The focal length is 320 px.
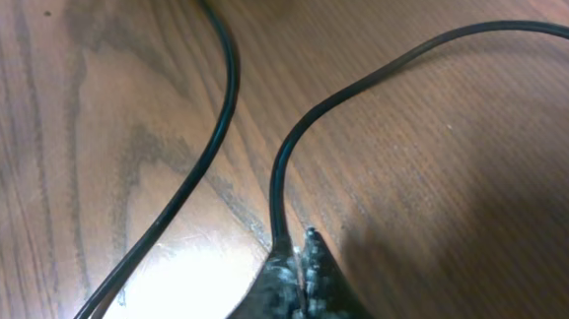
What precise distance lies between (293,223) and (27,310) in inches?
4.84

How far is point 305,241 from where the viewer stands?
0.14m

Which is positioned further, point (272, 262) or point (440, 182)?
point (440, 182)

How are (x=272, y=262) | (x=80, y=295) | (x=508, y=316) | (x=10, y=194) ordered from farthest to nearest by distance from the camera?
(x=10, y=194) > (x=80, y=295) > (x=508, y=316) > (x=272, y=262)

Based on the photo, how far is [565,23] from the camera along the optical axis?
15.8 cm

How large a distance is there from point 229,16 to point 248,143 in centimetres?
8.2

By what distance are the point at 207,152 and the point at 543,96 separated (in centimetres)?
16.2

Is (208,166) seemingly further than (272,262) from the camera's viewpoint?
Yes

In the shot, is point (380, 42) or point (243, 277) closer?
point (243, 277)

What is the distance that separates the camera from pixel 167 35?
0.18m

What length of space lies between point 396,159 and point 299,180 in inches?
1.79

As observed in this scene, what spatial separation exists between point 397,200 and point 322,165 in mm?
36

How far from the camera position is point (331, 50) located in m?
0.17

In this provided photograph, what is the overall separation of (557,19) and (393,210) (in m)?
0.14

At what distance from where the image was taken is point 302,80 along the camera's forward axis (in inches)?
6.48

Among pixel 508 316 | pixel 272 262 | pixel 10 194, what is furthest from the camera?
pixel 10 194

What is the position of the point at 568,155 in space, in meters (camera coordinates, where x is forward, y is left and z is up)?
(0.136, -0.125, 0.002)

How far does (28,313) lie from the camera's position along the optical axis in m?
0.14

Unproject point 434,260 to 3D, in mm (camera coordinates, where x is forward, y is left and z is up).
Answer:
(129, -61, -41)

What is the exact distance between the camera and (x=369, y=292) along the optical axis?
0.421ft

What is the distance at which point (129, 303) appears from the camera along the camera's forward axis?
139 millimetres

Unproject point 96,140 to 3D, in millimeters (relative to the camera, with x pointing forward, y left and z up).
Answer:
(168, 98, 10)

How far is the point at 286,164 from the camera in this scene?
15.0 cm
